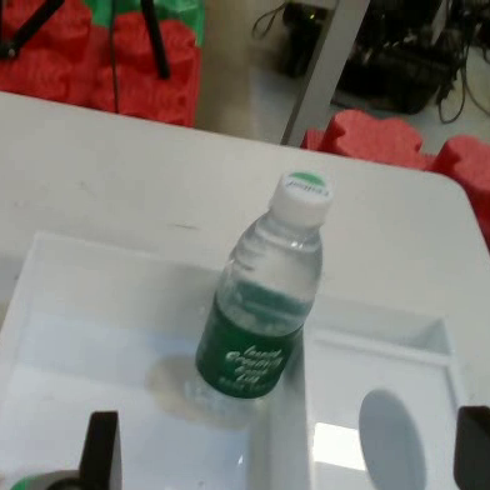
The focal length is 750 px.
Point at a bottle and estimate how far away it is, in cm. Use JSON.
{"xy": [268, 284], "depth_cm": 44.9}
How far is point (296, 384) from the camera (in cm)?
49.4
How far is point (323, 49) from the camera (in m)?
1.299
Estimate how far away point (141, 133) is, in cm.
78.6
